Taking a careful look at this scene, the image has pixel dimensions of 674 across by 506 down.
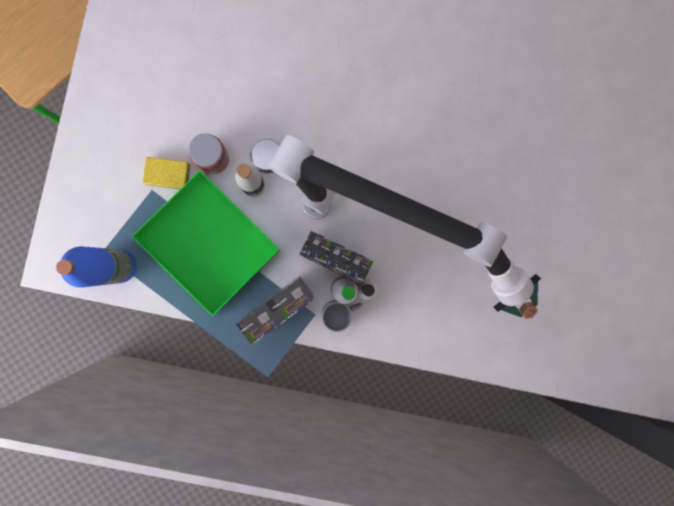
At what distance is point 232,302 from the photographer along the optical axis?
1347 mm

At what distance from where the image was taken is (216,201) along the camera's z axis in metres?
1.345

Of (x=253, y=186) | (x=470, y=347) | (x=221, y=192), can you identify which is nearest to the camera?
(x=253, y=186)

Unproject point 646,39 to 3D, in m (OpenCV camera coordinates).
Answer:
(0.862, -0.595, 1.437)

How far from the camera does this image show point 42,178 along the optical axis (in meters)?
2.189

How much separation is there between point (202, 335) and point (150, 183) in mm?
1063

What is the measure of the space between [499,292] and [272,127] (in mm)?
718

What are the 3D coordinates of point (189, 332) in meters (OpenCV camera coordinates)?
(-0.636, 0.342, 2.218)

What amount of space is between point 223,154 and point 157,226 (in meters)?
0.263

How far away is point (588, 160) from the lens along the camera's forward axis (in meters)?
1.419

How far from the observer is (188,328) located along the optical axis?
2.218 m

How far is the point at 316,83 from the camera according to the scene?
54.03 inches

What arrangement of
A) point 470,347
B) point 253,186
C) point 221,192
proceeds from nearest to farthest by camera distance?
point 253,186 → point 221,192 → point 470,347

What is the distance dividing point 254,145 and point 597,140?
93.5 centimetres

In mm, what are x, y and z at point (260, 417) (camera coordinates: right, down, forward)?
(-263, 565, 1777)

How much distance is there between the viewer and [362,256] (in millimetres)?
1163

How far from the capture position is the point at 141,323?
2.205 meters

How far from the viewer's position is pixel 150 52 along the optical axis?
52.94 inches

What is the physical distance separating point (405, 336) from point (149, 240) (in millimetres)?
715

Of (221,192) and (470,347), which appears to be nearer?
(221,192)

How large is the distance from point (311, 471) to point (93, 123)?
1.085 metres
